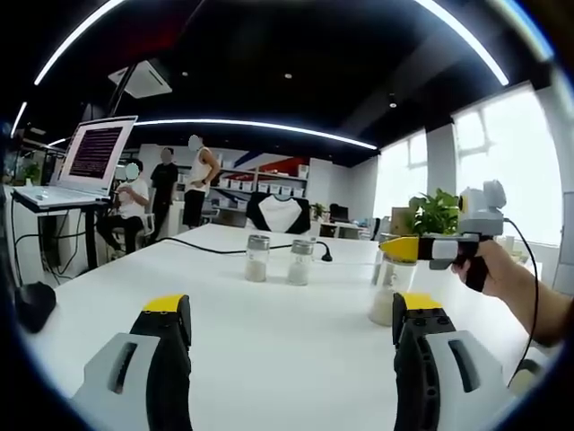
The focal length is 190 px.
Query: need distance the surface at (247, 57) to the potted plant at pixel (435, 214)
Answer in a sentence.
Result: The surface at (247, 57) and the potted plant at pixel (435, 214) are 251 centimetres apart.
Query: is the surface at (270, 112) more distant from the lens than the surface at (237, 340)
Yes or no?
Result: yes
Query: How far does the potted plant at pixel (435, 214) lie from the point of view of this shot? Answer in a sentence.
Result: Seen from the camera, the potted plant at pixel (435, 214) lies at a depth of 74 centimetres.
